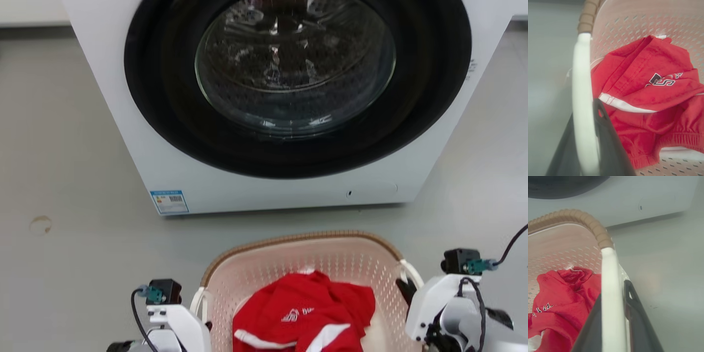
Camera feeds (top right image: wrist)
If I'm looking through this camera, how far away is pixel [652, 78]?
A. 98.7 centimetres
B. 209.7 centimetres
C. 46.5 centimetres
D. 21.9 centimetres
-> D
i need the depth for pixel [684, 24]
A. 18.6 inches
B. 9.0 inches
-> B
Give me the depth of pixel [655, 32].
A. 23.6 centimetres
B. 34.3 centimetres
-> A
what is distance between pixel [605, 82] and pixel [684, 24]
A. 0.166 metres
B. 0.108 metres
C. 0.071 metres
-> A
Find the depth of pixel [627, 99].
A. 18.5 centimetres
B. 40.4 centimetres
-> A
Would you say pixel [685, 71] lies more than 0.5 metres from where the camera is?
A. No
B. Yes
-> A
